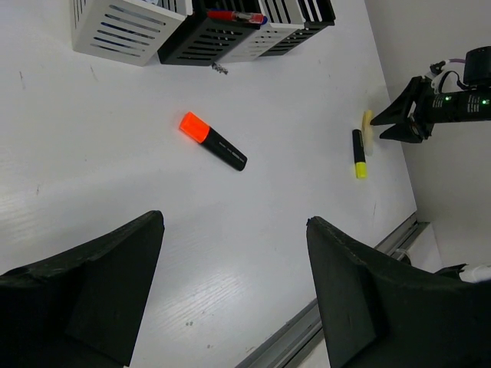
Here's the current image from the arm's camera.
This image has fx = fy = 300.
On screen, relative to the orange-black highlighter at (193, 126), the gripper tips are lower.
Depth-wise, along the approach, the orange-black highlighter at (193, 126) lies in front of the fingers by 21 cm.
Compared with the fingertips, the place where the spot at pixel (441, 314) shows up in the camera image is lower.
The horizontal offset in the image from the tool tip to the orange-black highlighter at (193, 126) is 6 cm to the left.
